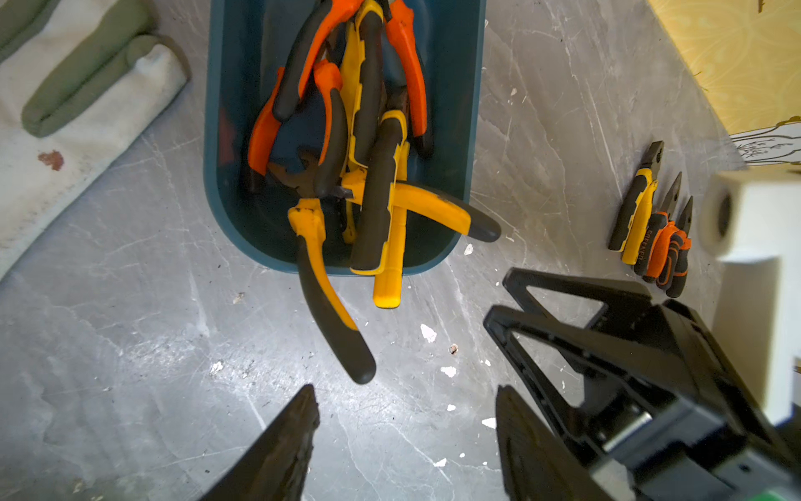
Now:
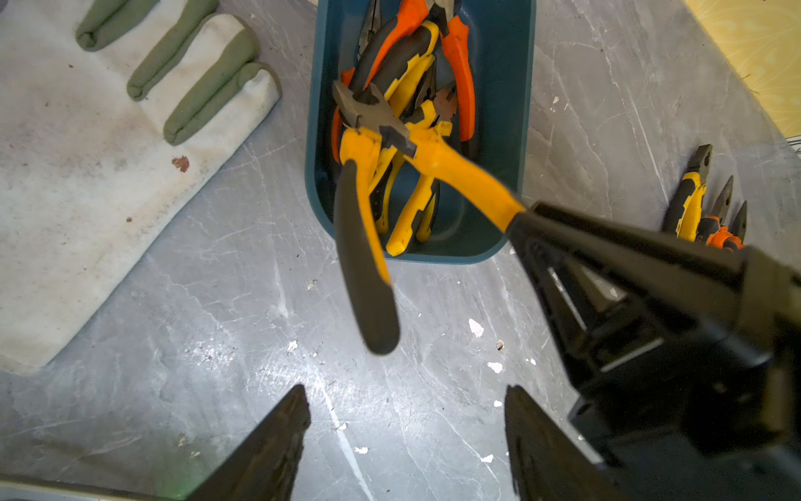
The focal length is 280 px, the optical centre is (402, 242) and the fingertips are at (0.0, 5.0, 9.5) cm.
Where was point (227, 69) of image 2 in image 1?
[108, 42]
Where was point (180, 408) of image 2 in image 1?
[73, 450]
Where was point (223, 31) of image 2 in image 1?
out of view
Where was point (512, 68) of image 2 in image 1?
[461, 56]
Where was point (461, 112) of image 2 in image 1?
[412, 105]
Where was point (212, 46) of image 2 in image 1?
[88, 12]
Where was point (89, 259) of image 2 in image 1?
out of view
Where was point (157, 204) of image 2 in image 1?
[21, 211]
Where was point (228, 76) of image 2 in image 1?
[111, 51]
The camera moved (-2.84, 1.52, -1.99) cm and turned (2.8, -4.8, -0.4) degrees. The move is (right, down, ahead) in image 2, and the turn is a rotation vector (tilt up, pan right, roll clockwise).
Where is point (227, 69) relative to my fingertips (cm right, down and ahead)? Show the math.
In image 1: (108, 42)
Lens distortion: small
Without the rotation = (108, 42) rotated by (-2.8, 4.8, 0.4) degrees = (162, 74)
Disparity in x = 162 - 227 = -65 px
Pixels from centre = 162 - 402 = -240 px
Depth = (focal length × move right - pixels from centre × move ahead) / disparity = (280 × (-2.84) - (-240) × (-1.99)) / (-65) = (-795.2 - 477.6) / (-65) = -1272.8 / (-65) = 19.6 cm
Right of the camera ≈ -12.4 cm
Down from the camera ≈ -11.4 cm
From the fingertips = (right, down, depth) - fingertips = (-12.4, -11.4, 19.6) - (0.0, 5.0, 9.5) = (-12.4, -16.4, 10.1) cm
If I closed now, would that point be between the fingertips? no
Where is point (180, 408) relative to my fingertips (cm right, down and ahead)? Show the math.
In image 1: (73, 450)
Lens distortion: small
Without the rotation = (73, 450) rotated by (-2.8, 4.8, 0.4) degrees = (112, 450)
Disparity in x = 112 - 180 = -68 px
Pixels from centre = 112 - 402 = -290 px
Depth = (focal length × move right - pixels from centre × move ahead) / disparity = (280 × (-2.84) - (-290) × (-1.99)) / (-68) = (-795.2 - 577.1) / (-68) = -1372.3 / (-68) = 20.2 cm
Right of the camera ≈ -16.1 cm
Down from the camera ≈ 11.3 cm
From the fingertips = (right, down, depth) - fingertips = (-16.1, 11.3, 20.2) - (0.0, 5.0, 9.5) = (-16.1, 6.3, 10.7) cm
If I closed now, would that point be between the fingertips? no
